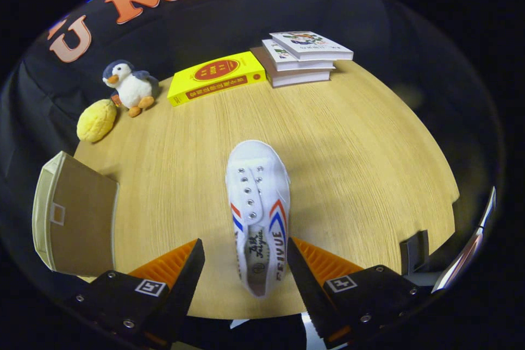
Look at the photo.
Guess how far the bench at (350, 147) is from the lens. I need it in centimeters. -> 26.6 cm
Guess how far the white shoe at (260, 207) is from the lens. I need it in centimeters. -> 20.1 cm
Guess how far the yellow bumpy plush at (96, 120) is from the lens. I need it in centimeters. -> 40.4 cm
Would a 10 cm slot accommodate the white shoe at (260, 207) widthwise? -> yes
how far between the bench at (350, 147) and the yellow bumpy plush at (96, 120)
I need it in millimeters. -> 681 mm
